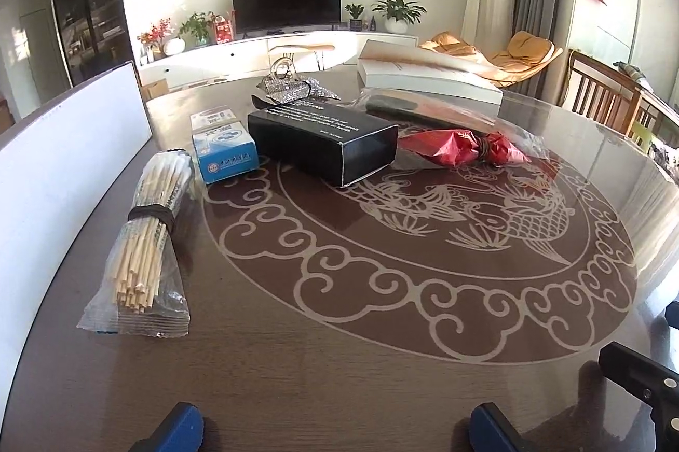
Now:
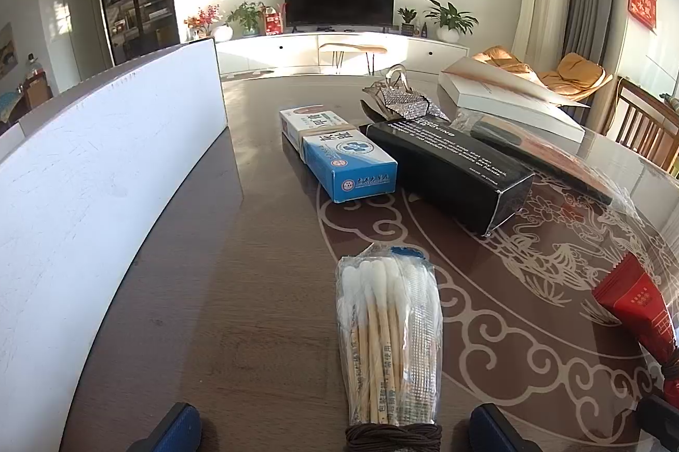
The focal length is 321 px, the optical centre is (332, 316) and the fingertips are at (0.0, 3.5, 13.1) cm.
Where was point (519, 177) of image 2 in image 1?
[373, 130]
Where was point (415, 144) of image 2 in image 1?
[279, 121]
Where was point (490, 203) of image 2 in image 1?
[337, 155]
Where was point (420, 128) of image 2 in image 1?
[293, 108]
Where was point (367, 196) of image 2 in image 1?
[239, 173]
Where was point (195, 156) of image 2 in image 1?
[119, 168]
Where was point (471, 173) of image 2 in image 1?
[320, 134]
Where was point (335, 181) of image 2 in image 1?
[201, 166]
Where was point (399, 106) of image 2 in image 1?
[279, 93]
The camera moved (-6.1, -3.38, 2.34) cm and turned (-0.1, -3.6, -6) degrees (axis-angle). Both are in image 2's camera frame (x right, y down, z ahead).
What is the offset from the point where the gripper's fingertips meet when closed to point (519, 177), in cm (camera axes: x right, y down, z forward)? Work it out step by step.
In image 1: (373, 130)
Lens distortion: too large to triangulate
Estimated depth ≈ 15.4 cm
Right of the camera ≈ 11.1 cm
Down from the camera ≈ -8.3 cm
From the fingertips = (right, down, depth) - fingertips = (11.1, -8.3, 15.4) - (0.0, 3.5, 13.1) = (11.1, -11.8, 2.3) cm
Between the fingers? no
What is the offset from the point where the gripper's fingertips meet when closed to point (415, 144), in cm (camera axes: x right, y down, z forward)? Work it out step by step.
In image 1: (279, 121)
Lens distortion: too large to triangulate
Estimated depth ≈ 16.9 cm
Right of the camera ≈ 5.0 cm
Down from the camera ≈ -10.4 cm
From the fingertips = (right, down, depth) - fingertips = (5.0, -10.4, 16.9) - (0.0, 3.5, 13.1) = (5.0, -13.9, 3.8) cm
Between the fingers? no
